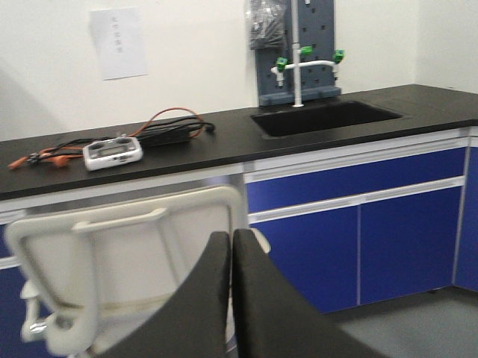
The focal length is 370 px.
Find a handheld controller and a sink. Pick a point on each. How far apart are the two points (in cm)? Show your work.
Handheld controller: at (112, 152), depth ≈ 113.6 cm
Sink: at (324, 118), depth ≈ 164.2 cm
Difference across the image ≈ 80.0 cm
Depth difference = 164.2 − 113.6 = 50.6 cm
Total distance = √(difference across the image² + depth difference²) = √(80.0² + 50.6²) = 94.7 cm
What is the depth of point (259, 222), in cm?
122.0
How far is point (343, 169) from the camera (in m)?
1.210
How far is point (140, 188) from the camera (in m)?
1.093
